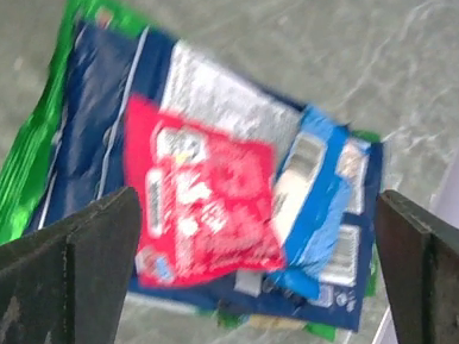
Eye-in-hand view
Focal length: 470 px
red packet (x, y): (197, 204)
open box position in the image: Open box not found.
